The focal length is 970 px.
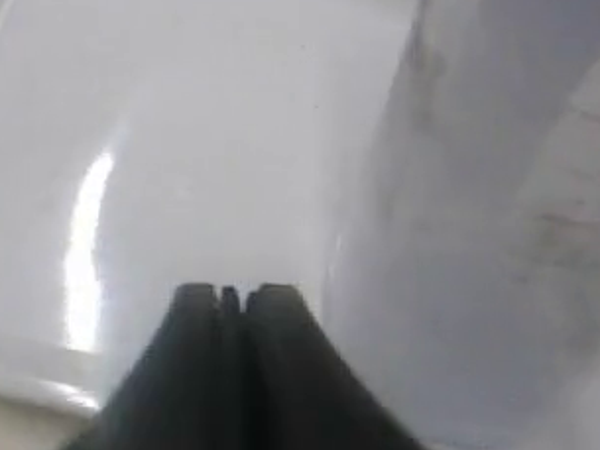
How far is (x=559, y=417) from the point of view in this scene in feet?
0.895

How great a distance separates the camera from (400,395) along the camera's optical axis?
0.258m

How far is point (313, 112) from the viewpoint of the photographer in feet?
1.027

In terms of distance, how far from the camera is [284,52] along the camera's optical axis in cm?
32.5

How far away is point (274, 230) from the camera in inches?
11.20

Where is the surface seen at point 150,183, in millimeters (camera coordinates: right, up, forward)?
(-44, 12, 284)

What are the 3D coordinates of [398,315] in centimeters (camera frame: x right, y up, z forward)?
(2.3, -2.1, 23.6)

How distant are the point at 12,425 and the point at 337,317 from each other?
0.089 metres

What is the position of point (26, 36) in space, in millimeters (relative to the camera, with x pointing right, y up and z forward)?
(-89, 61, 307)

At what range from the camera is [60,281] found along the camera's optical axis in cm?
26.1

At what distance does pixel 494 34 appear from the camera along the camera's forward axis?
6.27 inches

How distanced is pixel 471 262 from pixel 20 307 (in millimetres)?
121

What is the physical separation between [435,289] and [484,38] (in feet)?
0.237

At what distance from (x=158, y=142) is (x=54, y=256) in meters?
0.051

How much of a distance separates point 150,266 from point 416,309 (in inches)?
3.15

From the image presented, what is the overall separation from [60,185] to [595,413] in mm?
162

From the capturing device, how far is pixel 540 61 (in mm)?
156

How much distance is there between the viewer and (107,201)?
278mm
